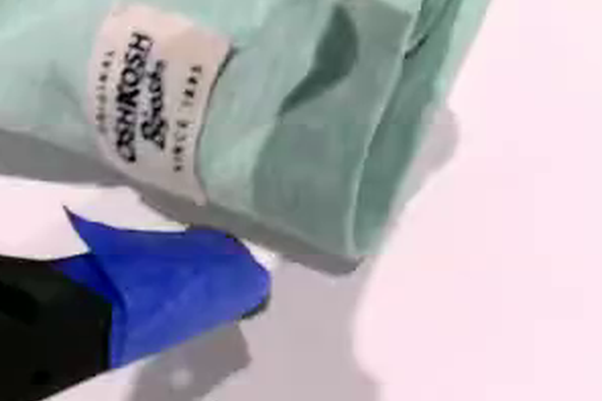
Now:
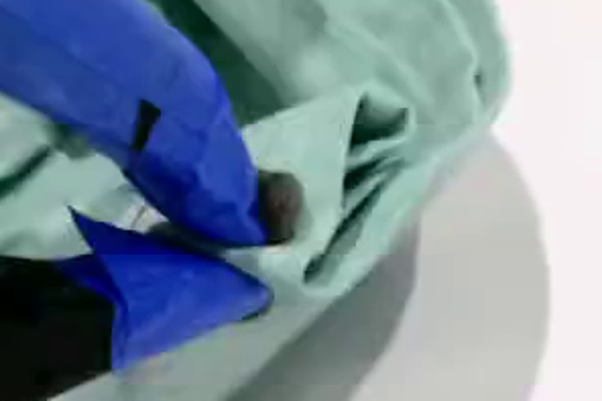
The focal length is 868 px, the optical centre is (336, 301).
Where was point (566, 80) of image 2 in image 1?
out of view
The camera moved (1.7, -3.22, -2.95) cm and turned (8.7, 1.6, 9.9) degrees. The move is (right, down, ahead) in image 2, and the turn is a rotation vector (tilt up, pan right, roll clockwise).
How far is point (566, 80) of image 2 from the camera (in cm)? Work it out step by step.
Match in image 1: out of view, so can't triangulate
Estimated depth ≈ 17.2 cm
